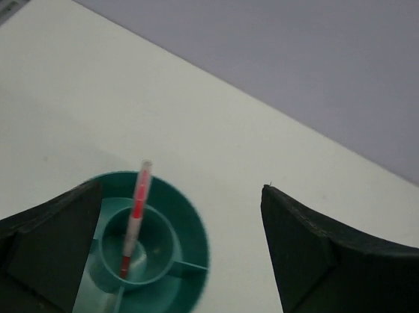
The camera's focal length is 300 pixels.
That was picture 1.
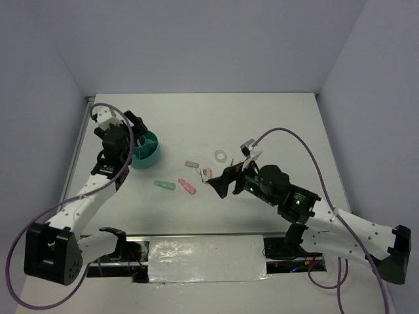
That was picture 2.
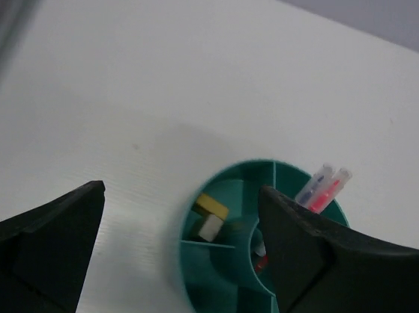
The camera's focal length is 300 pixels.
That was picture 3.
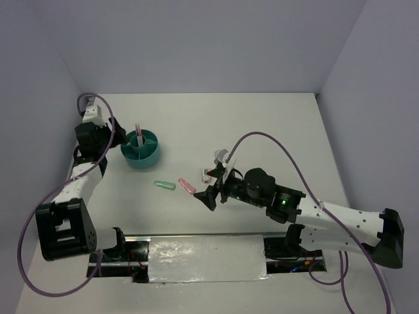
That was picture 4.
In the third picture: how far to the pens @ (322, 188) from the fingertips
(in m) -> 0.089 meters
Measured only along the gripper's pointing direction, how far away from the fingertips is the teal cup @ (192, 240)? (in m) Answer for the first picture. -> 0.043 meters
